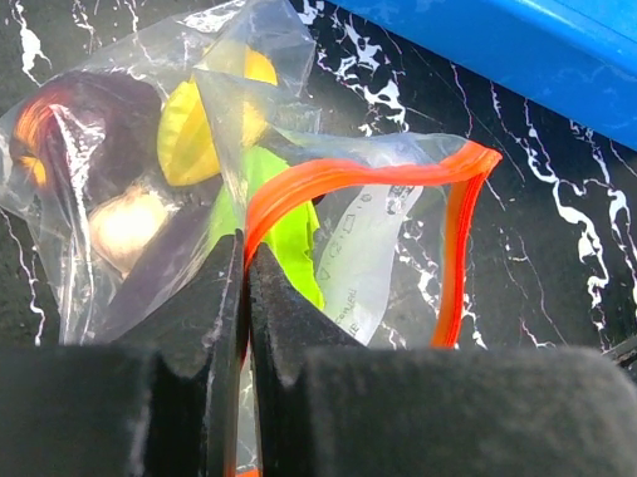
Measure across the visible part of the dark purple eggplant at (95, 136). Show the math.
Actual size ~ 8.6 cm
Edges: (14, 129), (154, 142)
Size in pixels = sqrt((154 - 14)**2 + (142 - 129)**2) = 141 px
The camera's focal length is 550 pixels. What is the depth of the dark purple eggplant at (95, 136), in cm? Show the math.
Depth = focal length * actual size / size in pixels = 550 * 8.6 / 141 = 33.5 cm
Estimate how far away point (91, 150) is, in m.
0.33
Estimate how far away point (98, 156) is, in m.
0.33
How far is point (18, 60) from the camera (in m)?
0.34
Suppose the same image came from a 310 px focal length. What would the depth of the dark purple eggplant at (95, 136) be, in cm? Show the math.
Depth = focal length * actual size / size in pixels = 310 * 8.6 / 141 = 18.9 cm
